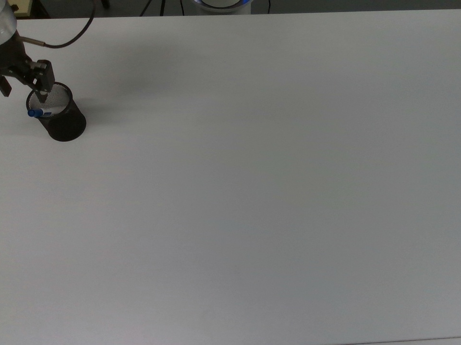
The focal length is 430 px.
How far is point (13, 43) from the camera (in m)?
0.662
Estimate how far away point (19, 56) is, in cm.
68.6
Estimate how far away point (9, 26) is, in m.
0.629
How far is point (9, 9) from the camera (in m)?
0.623
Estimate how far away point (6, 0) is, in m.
0.612
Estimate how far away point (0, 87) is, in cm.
77.2
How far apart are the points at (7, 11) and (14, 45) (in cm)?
6.0
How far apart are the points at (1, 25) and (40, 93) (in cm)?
18.2
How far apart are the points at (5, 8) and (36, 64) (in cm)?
12.1
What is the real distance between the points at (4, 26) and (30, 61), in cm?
10.1
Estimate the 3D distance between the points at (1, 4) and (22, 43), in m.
0.097
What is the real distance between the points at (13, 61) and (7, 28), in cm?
6.7
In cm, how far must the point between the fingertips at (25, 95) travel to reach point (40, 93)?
4.7
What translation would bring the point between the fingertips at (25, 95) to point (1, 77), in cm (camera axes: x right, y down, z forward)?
-2.5, -2.5, -3.4
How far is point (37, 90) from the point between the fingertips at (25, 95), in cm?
6.0
